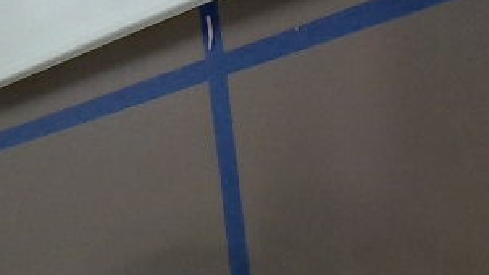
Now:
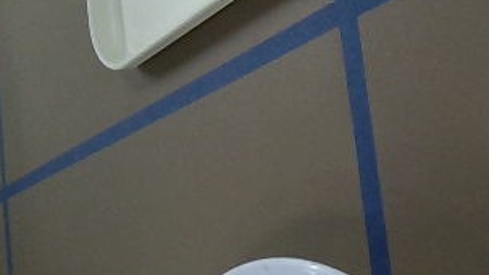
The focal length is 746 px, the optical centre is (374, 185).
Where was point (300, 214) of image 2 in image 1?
[162, 245]
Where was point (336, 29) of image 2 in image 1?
[205, 83]
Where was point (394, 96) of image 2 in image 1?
[260, 146]
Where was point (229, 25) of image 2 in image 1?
[90, 67]
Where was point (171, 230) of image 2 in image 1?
[11, 259]
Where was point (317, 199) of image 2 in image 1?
[179, 232]
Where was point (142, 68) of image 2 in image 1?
out of view
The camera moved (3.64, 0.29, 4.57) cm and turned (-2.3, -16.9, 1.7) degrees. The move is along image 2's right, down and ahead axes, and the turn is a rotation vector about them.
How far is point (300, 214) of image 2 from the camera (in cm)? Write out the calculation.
Same point in image 1: (162, 245)
Lens distortion: small
With the camera's turn undone = (162, 245) rotated by (2.3, 16.9, -1.7) degrees = (389, 216)
Shift in x = 389 - 300 = 89 px
Pixels from centre = 389 - 374 = 15 px
Depth = (focal length * move right - pixels from centre * move ahead) / shift = (746 * 3.64 - 15 * 4.57) / 89 = (2715.44 - 68.55) / 89 = 2646.89 / 89 = 29.7 cm
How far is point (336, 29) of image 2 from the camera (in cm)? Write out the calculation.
Same point in image 1: (205, 83)
Lens distortion: small
With the camera's turn undone = (205, 83) rotated by (2.3, 16.9, -1.7) degrees = (424, 57)
Shift in x = 424 - 336 = 88 px
Pixels from centre = 424 - 374 = 50 px
Depth = (focal length * move right - pixels from centre * move ahead) / shift = (746 * 3.64 - 50 * 4.57) / 88 = (2715.44 - 228.5) / 88 = 2486.94 / 88 = 28.3 cm
